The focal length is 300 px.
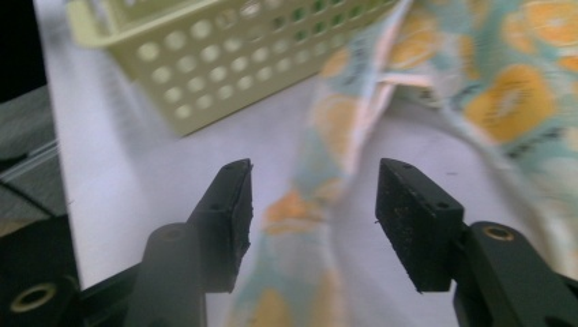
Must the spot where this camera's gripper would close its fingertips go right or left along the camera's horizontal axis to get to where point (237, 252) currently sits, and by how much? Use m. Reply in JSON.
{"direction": "left", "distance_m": 0.022}

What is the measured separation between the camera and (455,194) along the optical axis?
0.156 meters

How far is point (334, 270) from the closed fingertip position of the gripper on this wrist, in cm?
5.6

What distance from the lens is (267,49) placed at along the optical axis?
19.0cm

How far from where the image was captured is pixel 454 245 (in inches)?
2.72

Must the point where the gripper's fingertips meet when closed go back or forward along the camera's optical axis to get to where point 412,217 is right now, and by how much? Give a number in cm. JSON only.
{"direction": "back", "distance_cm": 3.4}

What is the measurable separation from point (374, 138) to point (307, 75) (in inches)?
2.91

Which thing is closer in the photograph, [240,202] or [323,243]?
[240,202]

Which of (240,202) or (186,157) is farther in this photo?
(186,157)

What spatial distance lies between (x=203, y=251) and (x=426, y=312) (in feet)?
0.348

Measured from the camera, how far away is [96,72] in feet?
0.891

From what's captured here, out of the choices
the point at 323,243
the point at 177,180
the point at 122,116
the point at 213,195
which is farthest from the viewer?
the point at 122,116

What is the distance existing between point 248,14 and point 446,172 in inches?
5.60

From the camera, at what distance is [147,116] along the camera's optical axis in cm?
22.9

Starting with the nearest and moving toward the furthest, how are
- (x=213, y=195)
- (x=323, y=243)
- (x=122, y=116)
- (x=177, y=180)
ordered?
(x=213, y=195) < (x=323, y=243) < (x=177, y=180) < (x=122, y=116)

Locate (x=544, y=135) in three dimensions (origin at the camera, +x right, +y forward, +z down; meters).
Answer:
(0.136, 0.155, -0.015)

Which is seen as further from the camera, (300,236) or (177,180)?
(177,180)

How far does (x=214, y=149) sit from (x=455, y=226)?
0.161 metres

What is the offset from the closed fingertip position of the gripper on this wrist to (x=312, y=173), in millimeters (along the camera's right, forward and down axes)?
(6, 59, -3)

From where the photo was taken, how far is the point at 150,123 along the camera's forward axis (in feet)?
0.737

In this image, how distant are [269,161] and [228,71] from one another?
6.3 cm

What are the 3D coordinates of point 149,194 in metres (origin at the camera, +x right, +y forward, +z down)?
(-0.089, 0.189, 0.019)

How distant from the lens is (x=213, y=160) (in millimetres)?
196

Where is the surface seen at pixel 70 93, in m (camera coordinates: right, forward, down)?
(-0.193, 0.261, -0.063)

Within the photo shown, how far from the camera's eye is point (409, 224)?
0.262 feet

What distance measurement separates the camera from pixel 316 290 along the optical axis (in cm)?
14.0

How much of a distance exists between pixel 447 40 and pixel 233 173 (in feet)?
0.608
